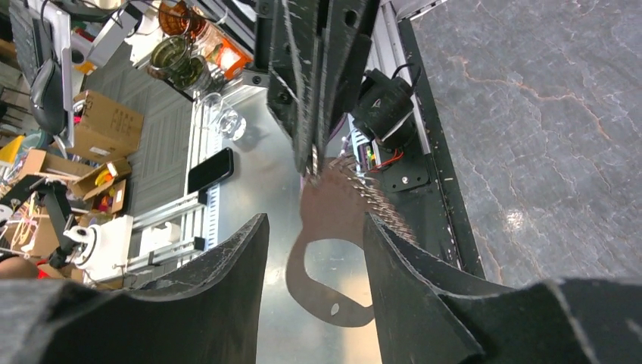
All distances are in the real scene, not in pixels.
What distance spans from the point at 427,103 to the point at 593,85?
0.723ft

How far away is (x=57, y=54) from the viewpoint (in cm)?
42.5

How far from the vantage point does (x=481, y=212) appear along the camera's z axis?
1.476 feet

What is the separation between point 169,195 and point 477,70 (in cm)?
215.4

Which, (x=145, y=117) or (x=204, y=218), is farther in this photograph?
(x=145, y=117)

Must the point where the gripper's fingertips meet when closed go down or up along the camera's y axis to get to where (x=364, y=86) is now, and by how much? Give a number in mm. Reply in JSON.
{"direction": "up", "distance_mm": 149}

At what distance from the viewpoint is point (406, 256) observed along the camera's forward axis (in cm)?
9.4

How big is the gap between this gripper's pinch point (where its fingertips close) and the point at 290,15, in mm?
104

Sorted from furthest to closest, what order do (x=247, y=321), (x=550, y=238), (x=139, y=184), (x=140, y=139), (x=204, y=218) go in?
(x=140, y=139) → (x=139, y=184) → (x=204, y=218) → (x=550, y=238) → (x=247, y=321)

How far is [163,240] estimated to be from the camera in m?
0.785

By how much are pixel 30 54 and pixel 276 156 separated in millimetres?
427

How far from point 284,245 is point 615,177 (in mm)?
487

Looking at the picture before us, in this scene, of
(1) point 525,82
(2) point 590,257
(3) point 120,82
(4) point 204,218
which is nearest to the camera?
(2) point 590,257

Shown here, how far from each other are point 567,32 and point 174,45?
796 mm

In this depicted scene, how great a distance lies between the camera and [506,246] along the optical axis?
421 millimetres

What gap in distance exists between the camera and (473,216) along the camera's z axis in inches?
17.84

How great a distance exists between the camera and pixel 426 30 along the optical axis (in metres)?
0.600

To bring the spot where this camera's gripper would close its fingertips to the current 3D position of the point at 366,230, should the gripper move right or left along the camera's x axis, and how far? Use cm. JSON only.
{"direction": "right", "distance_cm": 2.1}

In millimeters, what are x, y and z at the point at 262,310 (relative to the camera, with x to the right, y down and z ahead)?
(-102, 228, 581)

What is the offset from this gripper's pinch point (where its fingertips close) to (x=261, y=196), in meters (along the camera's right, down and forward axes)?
(-0.118, 0.011, 0.525)

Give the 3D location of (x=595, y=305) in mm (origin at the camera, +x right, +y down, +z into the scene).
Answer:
(28, 12, 33)

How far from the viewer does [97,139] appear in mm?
2531

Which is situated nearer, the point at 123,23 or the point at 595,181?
the point at 595,181

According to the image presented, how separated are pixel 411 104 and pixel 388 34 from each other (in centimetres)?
28.3

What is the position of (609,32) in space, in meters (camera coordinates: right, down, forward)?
(0.394, -0.203, 0.440)

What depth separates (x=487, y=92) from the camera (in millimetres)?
501

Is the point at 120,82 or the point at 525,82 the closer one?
the point at 525,82
